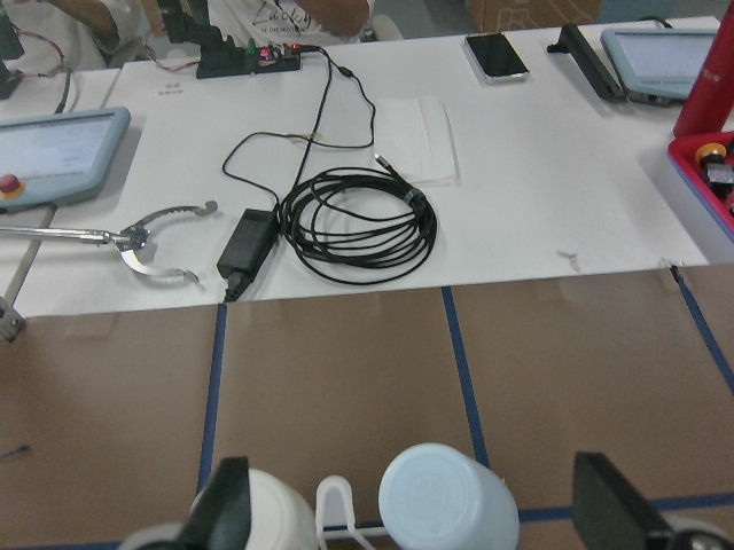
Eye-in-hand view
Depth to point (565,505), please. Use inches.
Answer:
16.7 in
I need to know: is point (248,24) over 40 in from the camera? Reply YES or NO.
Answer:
YES
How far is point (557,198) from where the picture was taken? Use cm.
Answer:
74.9 cm
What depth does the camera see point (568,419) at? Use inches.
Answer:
18.5 in
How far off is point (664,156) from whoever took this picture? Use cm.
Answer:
79.3 cm
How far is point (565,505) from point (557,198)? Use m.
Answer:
0.450 m
